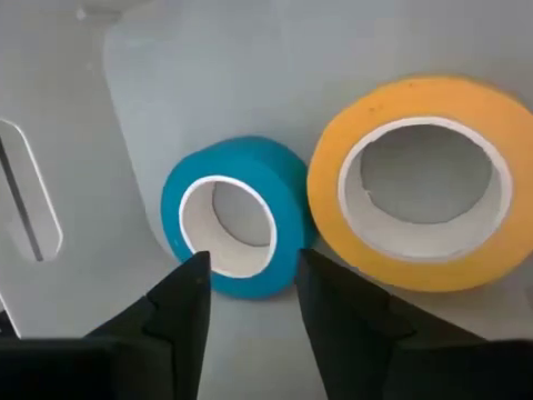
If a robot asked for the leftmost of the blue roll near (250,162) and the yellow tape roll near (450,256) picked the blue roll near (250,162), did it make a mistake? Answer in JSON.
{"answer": "no"}
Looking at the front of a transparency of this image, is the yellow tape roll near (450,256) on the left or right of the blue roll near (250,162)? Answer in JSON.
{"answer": "right"}
